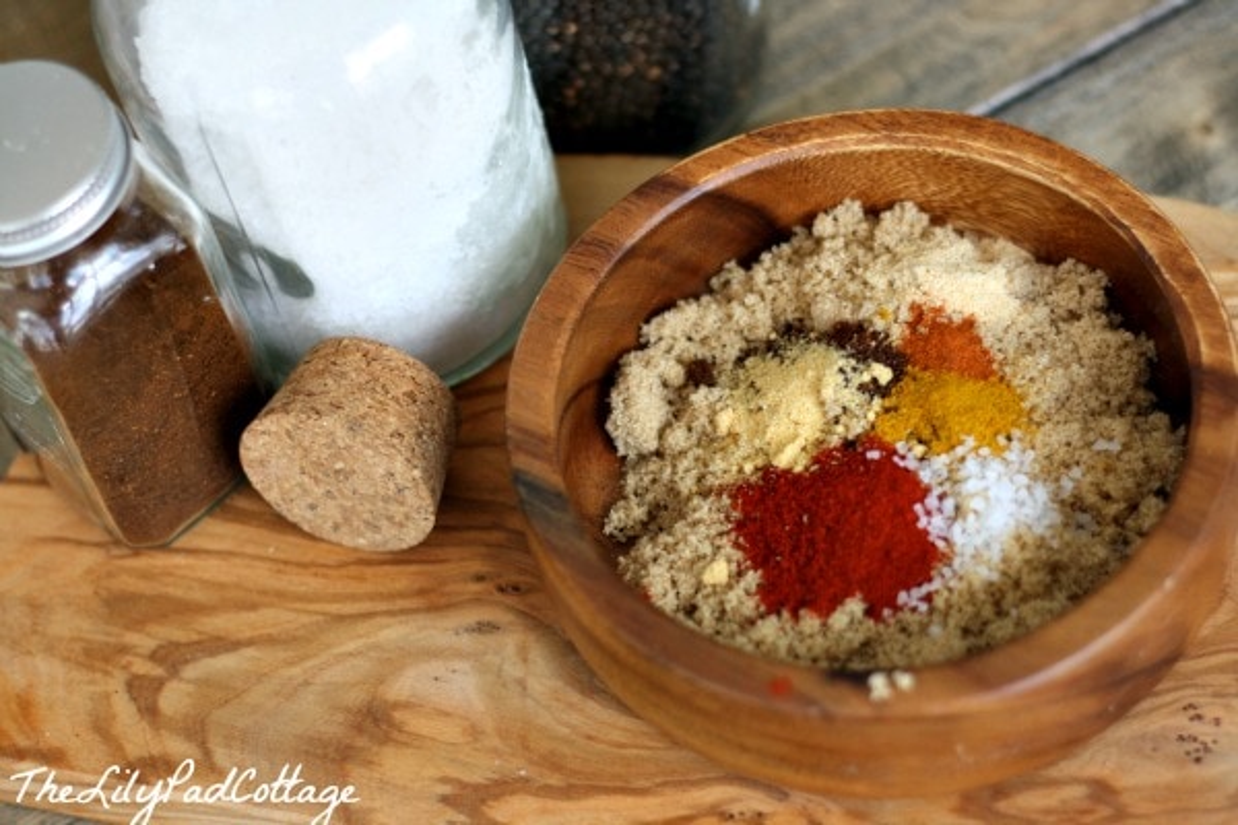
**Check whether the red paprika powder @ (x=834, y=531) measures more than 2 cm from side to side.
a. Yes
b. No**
a

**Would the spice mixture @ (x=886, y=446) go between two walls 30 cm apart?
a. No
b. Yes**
b

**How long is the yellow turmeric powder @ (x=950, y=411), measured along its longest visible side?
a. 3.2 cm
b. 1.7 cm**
a

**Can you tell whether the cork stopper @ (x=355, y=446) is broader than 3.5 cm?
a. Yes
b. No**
a

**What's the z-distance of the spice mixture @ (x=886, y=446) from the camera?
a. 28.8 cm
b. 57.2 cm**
b

